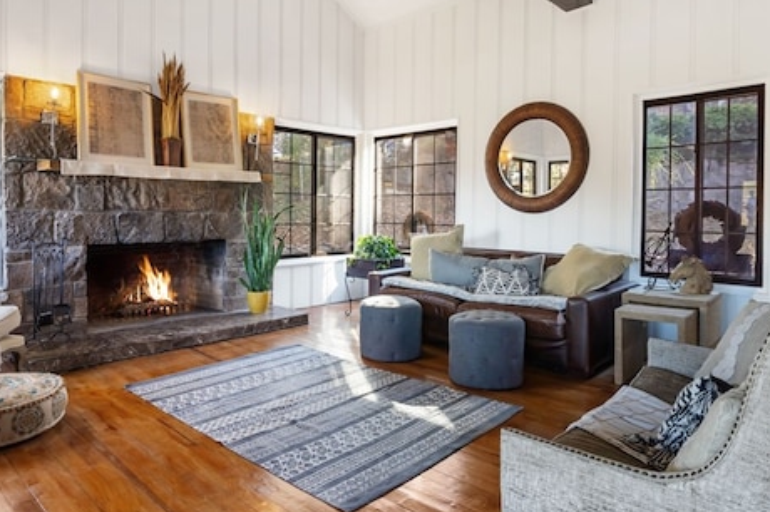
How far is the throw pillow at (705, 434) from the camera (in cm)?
121.6
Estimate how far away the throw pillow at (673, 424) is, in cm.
169.3
